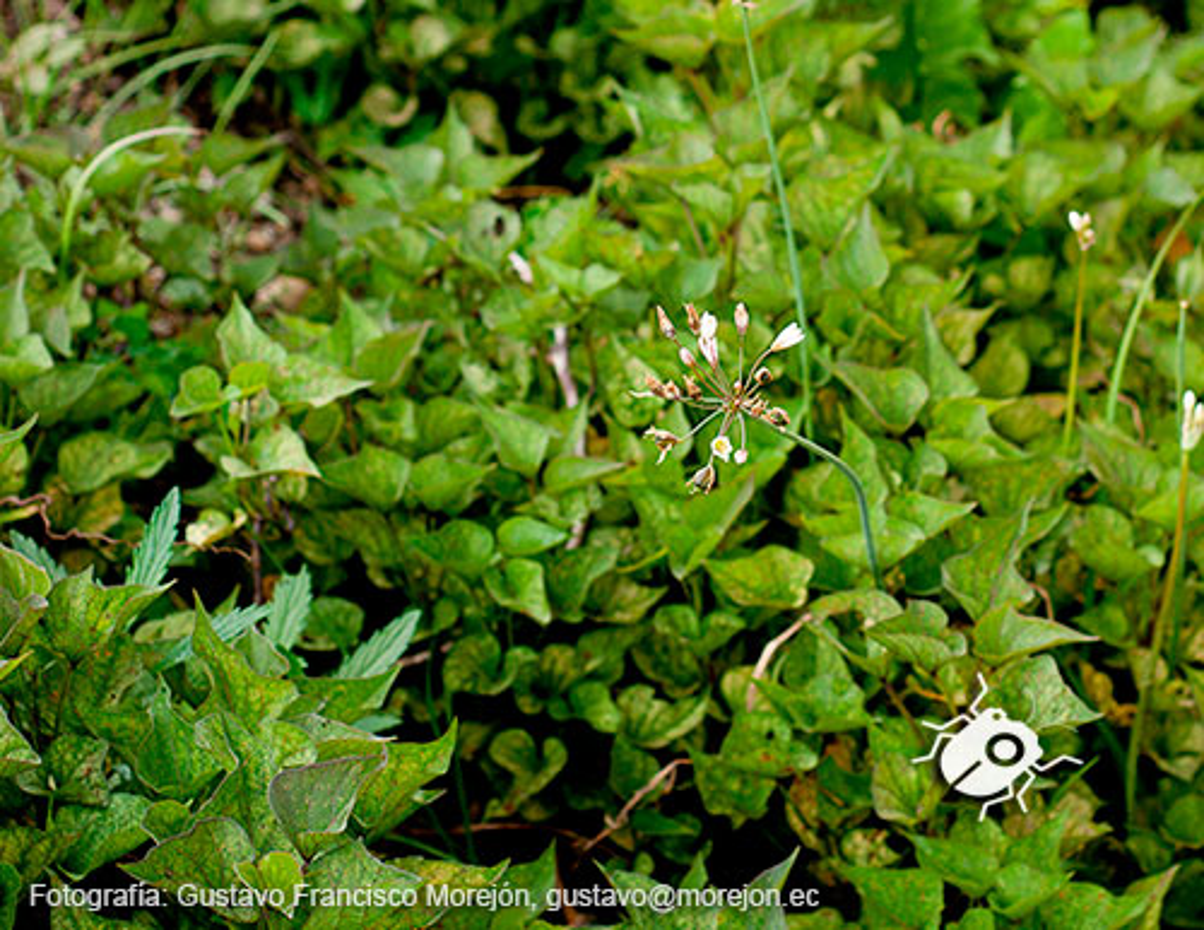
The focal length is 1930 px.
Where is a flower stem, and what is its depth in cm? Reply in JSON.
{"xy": [783, 208], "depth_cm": 77.1}
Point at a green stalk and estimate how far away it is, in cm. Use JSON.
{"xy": [1154, 646], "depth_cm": 73.0}
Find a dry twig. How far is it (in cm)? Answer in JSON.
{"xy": [636, 801], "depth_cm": 75.8}
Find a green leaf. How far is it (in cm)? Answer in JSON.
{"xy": [201, 861], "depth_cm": 57.7}
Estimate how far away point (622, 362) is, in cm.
82.4
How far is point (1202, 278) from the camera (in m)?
0.868
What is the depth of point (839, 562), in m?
0.747
